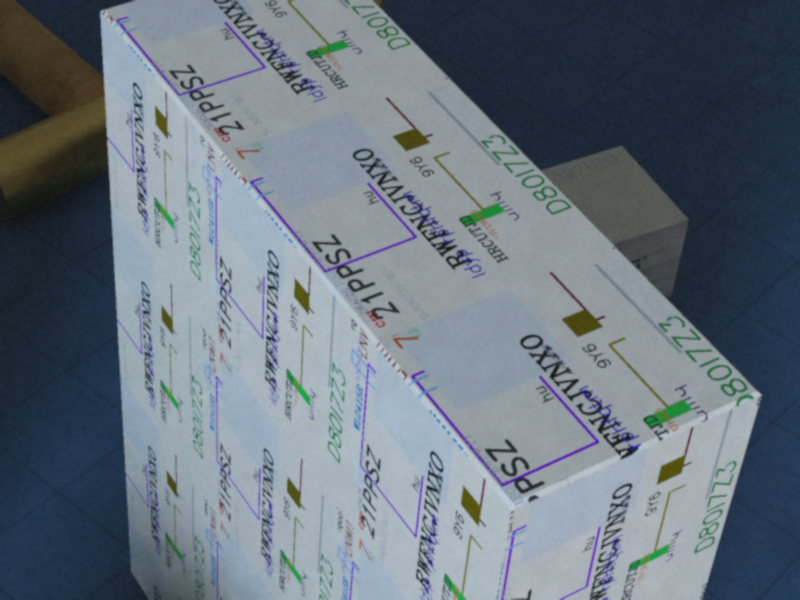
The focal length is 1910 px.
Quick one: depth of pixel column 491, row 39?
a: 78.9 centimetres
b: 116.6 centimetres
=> a
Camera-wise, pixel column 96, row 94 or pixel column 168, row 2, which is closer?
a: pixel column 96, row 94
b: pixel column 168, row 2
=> b
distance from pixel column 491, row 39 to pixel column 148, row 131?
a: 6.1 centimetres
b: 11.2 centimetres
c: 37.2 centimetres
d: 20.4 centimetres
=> c
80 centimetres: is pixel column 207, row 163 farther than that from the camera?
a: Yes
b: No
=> b
